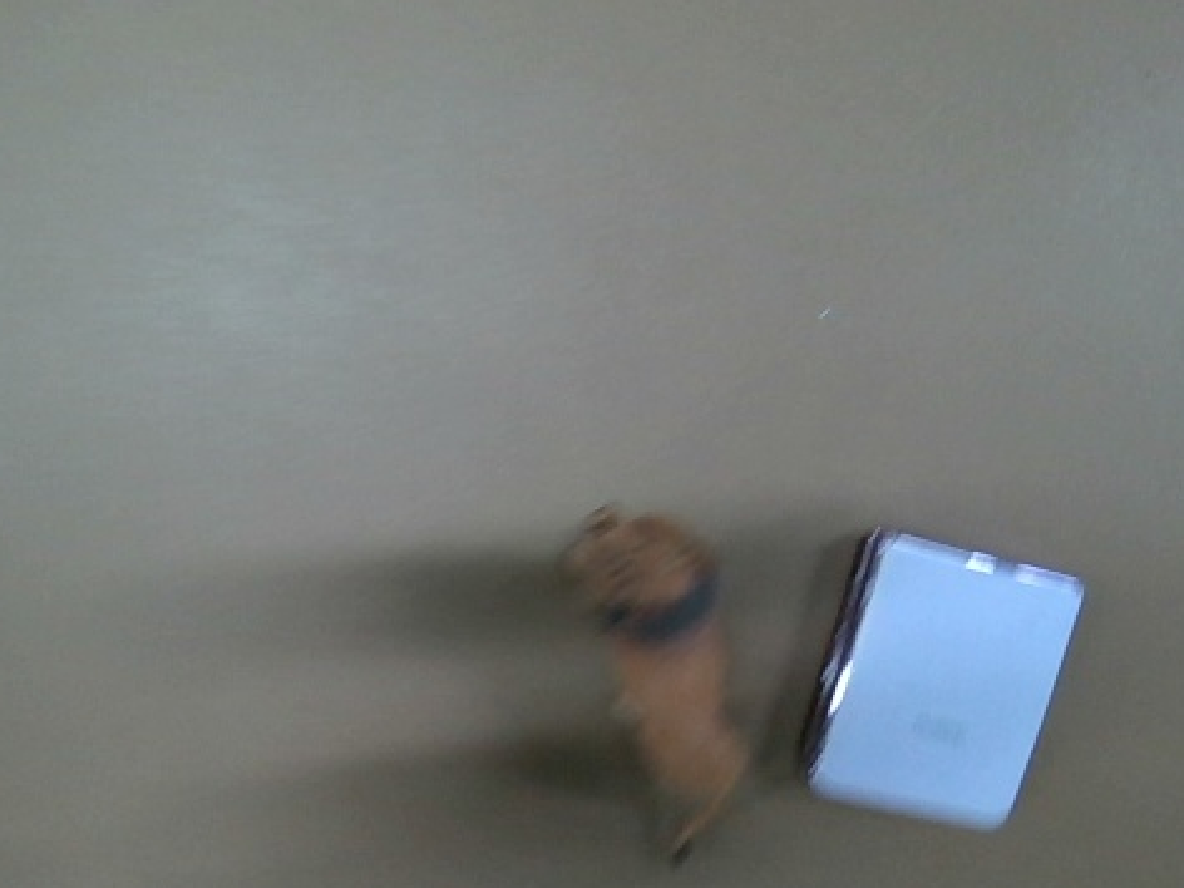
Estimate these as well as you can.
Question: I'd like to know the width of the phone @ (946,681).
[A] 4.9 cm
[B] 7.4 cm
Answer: [B] 7.4 cm

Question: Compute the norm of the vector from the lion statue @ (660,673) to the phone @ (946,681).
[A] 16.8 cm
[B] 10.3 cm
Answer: [B] 10.3 cm

